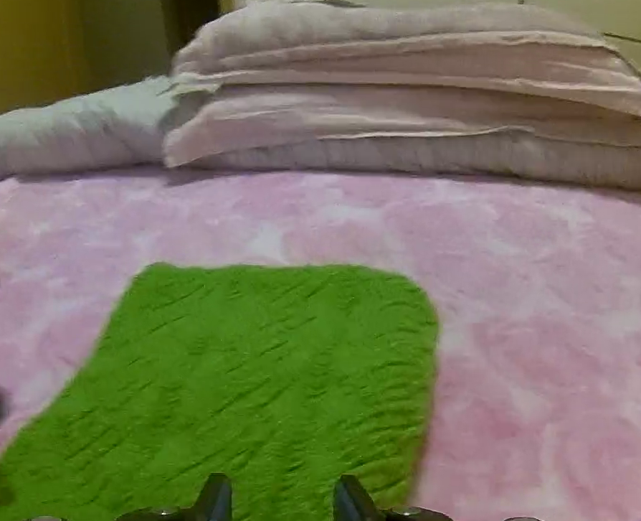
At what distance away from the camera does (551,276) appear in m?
0.483

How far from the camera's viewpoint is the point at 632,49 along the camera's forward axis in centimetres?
185.1

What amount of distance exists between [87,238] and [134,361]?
40.4 centimetres

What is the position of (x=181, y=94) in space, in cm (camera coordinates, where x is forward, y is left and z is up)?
(82.9, 21.7, 27.6)

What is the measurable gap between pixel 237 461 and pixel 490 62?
662mm

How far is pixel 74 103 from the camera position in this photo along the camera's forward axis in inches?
36.49

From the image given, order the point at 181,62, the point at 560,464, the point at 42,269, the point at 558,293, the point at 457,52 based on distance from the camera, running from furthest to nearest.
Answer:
the point at 181,62
the point at 457,52
the point at 42,269
the point at 558,293
the point at 560,464

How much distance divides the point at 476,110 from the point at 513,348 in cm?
45.2

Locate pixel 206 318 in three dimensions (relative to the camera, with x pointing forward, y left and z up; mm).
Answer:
(317, 68, -34)

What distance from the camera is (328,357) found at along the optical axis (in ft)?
0.907

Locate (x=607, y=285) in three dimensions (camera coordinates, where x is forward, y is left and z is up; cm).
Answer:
(46.2, -27.3, -1.2)

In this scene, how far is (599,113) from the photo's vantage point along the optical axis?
677mm

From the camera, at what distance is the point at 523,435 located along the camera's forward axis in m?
0.285

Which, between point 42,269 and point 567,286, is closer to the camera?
point 567,286

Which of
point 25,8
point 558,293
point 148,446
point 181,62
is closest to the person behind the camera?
point 148,446

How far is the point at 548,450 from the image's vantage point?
0.886ft

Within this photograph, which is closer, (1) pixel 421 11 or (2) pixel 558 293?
(2) pixel 558 293

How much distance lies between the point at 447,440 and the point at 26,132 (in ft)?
3.160

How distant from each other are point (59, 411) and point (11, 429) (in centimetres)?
8.7

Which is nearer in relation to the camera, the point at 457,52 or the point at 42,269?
the point at 42,269

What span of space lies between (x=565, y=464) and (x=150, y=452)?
21.7 centimetres

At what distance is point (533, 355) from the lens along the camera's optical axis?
0.362 metres

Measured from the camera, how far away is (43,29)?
6.413 feet
